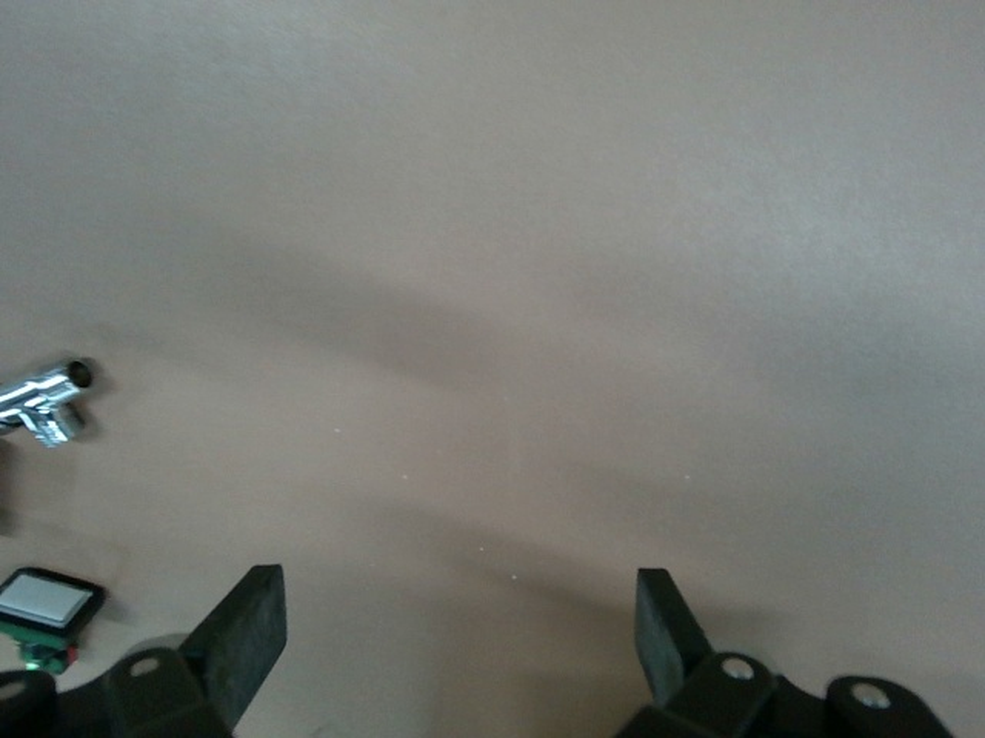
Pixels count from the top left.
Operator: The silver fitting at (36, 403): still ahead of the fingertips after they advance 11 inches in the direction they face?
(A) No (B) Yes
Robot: A
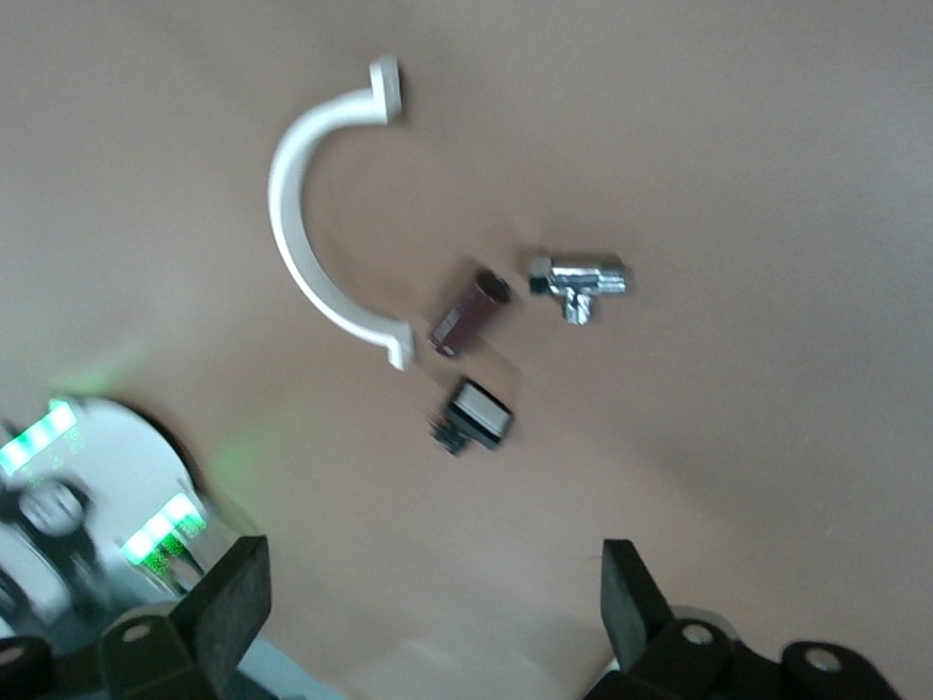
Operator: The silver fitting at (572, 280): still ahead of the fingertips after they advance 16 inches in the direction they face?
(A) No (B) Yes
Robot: A
